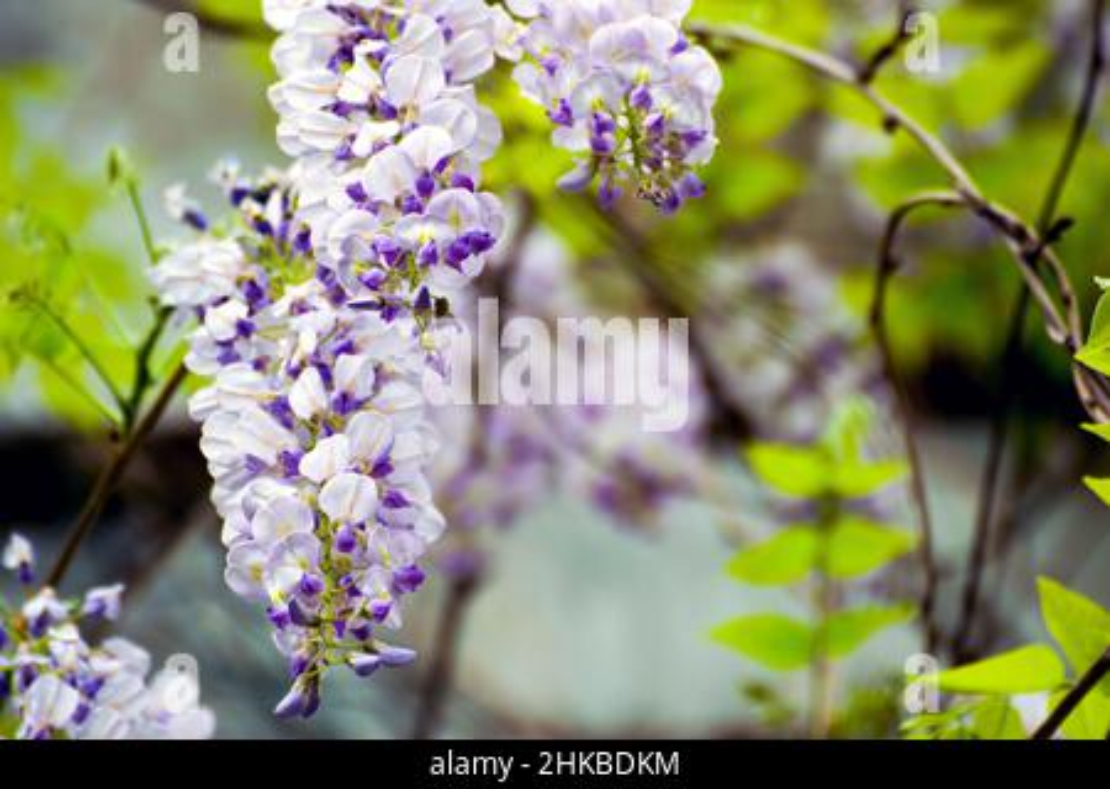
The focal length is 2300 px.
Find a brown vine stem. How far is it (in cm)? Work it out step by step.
Location: (906, 405)
Endpoints: (896, 208), (931, 652)
Span in the image = √((931 - 896)² + (652 - 208)²) = 445 px
Real span ≈ 16.9 cm
Distance from the camera = focal length × real span / span in the image = 2300 × 16.9 / 445 = 87.3 cm
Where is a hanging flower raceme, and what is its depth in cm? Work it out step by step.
Location: (307, 435)
Endpoints: (233, 168), (361, 671)
Span in the image = √((361 - 233)² + (671 - 168)²) = 519 px
Real span ≈ 15.3 cm
Distance from the camera = focal length × real span / span in the image = 2300 × 15.3 / 519 = 67.8 cm
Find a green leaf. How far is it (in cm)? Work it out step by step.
Location: (1007, 674)
Endpoints: (938, 684), (1061, 664)
Span in the image = √((1061 - 938)² + (684 - 664)²) = 125 px
Real span ≈ 3.9 cm
Distance from the camera = focal length × real span / span in the image = 2300 × 3.9 / 125 = 71.8 cm
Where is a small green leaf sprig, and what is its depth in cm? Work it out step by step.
Location: (820, 555)
Endpoints: (812, 733), (847, 405)
Span in the image = √((847 - 812)² + (733 - 405)²) = 330 px
Real span ≈ 13.3 cm
Distance from the camera = focal length × real span / span in the image = 2300 × 13.3 / 330 = 92.7 cm
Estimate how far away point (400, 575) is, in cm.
67.2
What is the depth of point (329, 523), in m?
0.670
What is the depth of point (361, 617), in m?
0.669
